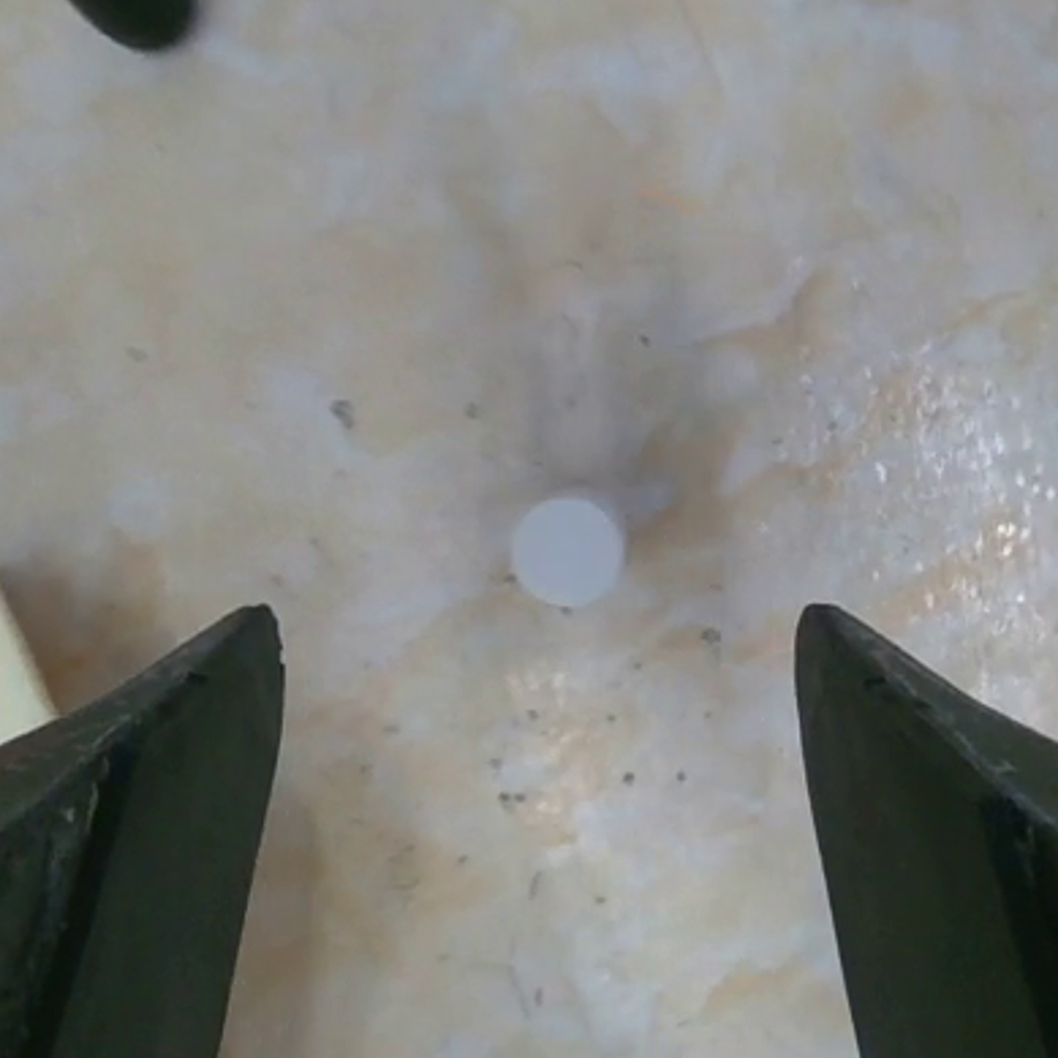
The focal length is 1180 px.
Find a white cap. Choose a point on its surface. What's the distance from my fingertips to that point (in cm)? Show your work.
Where the fingertips would meet: at (537, 627), depth ≈ 14.9 cm
White cap: at (564, 537), depth ≈ 21.0 cm
Ahead = object depth - fingertip depth = 21.0 - 14.9 = 6.1 cm
Right of the fingertips ≈ 0.3 cm
Down from the fingertips ≈ -0.8 cm
Total distance = sqrt(ahead^2 + right^2 + down^2) = sqrt(6.1^2 + 0.3^2 + (-0.8)^2) = 6.2 cm
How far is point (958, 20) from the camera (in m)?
0.215
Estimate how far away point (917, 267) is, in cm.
21.9
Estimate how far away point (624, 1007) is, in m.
0.235
